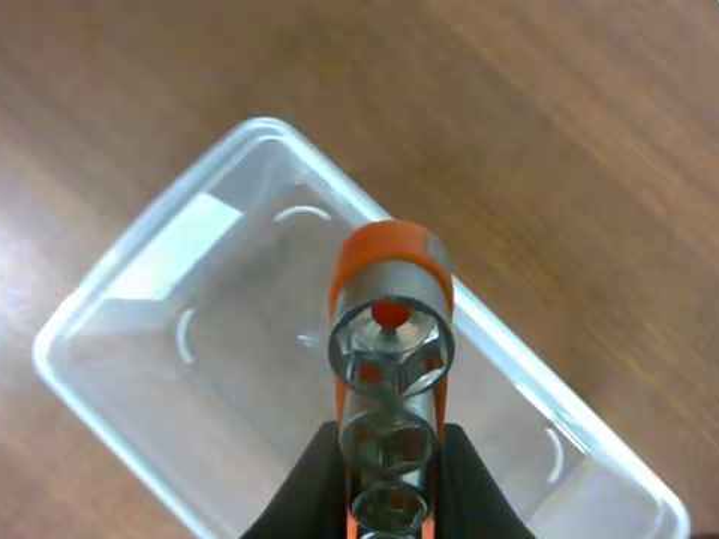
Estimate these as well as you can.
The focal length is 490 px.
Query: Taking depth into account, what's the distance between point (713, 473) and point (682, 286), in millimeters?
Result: 135 millimeters.
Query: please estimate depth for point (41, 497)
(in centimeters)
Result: 36.4 centimeters.
